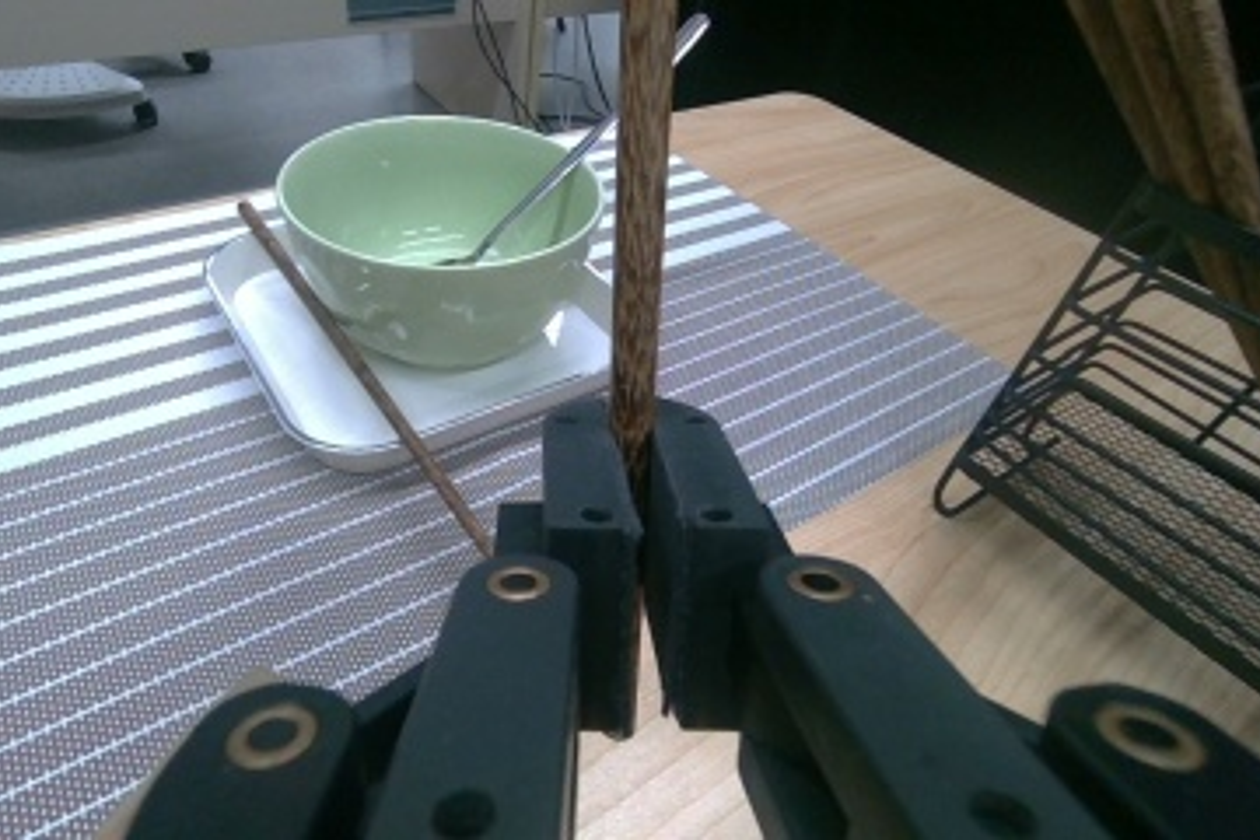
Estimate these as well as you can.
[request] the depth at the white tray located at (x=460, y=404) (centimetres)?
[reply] 29.2 cm.
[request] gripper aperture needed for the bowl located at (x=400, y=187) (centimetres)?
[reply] 10.0 cm.
